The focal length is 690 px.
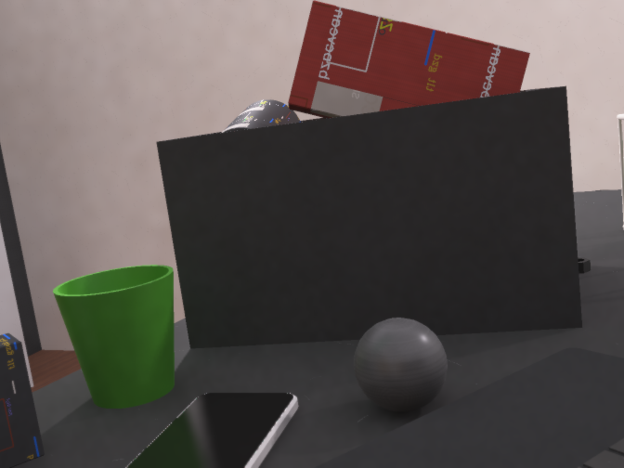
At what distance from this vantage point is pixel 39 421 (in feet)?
1.467

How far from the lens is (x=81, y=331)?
0.438m

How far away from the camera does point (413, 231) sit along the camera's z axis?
507 mm

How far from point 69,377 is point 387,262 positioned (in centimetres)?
26.1

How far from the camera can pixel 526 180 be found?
48.5 cm

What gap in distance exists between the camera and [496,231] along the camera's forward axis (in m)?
0.496

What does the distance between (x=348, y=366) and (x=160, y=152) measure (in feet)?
0.717

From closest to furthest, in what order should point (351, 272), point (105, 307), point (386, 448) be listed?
point (386, 448) → point (105, 307) → point (351, 272)

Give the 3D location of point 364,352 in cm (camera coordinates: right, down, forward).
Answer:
(2.9, 6.6, 38.5)

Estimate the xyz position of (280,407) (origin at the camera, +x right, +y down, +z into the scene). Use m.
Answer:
(-0.018, 0.102, 0.404)

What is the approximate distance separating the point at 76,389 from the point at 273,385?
15.3 centimetres

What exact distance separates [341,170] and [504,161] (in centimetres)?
11.5

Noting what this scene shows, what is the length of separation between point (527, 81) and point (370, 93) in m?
2.191

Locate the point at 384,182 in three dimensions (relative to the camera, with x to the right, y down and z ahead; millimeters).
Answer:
(53, -38, 504)

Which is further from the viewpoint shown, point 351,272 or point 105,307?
point 351,272

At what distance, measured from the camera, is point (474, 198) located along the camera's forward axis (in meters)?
0.494

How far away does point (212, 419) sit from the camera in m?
0.398

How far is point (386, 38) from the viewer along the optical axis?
0.546 metres

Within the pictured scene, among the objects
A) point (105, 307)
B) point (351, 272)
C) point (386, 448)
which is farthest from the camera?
point (351, 272)

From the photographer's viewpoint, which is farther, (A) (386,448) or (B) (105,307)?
(B) (105,307)

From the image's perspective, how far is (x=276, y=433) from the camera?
0.377 meters

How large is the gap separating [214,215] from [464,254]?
0.191m
